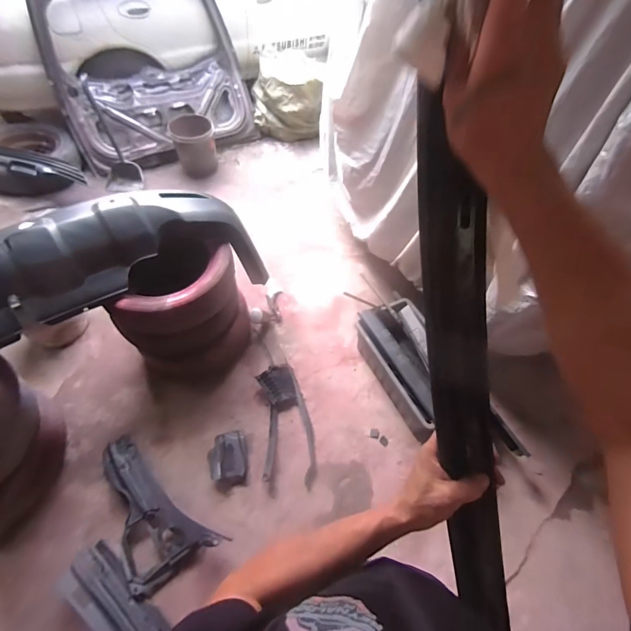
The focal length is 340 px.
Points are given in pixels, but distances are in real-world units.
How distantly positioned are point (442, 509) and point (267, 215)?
211.7 centimetres

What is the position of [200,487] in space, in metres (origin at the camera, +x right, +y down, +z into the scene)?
(-0.467, 0.700, 1.376)

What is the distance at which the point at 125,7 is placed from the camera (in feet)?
6.688

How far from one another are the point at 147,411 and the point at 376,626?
4.729 feet

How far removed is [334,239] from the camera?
2051 millimetres

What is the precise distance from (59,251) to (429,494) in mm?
1286

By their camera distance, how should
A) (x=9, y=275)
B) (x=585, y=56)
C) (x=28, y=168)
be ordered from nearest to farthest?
(x=585, y=56) < (x=9, y=275) < (x=28, y=168)

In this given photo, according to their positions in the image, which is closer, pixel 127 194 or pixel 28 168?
pixel 127 194

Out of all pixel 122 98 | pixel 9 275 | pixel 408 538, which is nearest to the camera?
pixel 9 275

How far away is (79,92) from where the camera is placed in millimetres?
2101

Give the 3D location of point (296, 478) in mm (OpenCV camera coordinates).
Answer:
(-77, 675, 1400)

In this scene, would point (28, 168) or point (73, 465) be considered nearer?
point (73, 465)

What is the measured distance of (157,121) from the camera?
2.400 meters

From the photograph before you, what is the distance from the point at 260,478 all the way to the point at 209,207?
113.2 cm

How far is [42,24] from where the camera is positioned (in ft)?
6.288

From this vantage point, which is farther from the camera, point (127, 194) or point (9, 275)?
point (127, 194)

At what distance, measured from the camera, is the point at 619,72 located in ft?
2.485

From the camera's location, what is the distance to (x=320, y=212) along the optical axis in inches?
87.36

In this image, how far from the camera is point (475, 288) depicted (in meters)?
0.370

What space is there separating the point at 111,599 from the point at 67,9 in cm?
290.6

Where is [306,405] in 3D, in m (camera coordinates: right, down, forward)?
(-0.040, 0.417, 1.563)

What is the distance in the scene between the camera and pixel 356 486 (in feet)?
4.427

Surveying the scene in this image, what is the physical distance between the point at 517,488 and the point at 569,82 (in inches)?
57.42
